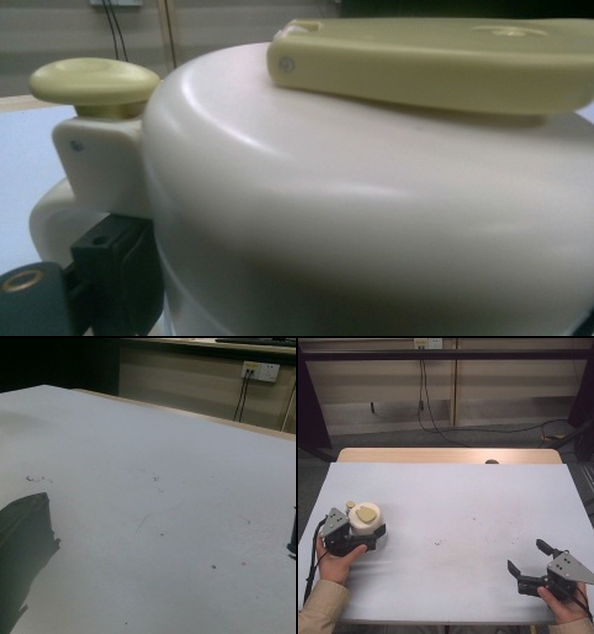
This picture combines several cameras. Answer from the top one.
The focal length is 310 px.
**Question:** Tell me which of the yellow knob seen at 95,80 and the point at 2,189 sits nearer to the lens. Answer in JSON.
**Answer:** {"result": "yellow knob seen at 95,80"}

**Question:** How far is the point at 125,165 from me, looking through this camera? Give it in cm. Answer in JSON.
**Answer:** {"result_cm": 5.3}

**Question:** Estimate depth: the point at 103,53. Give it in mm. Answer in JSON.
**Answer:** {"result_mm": 1148}

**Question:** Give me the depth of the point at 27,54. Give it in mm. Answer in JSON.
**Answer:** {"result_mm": 1024}

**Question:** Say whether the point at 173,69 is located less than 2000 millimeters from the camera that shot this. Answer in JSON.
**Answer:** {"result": true}

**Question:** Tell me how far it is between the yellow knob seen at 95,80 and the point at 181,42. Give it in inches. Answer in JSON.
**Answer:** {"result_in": 56.8}

